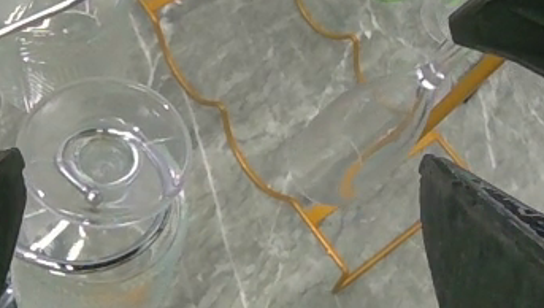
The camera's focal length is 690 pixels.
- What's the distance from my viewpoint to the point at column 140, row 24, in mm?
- 634 mm.
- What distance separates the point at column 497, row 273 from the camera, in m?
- 0.106 m.
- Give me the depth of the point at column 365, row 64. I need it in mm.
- 680 mm.
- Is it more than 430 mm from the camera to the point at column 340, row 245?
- Yes.
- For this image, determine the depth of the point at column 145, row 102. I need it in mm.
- 235 mm.
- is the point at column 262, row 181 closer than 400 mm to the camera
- No.
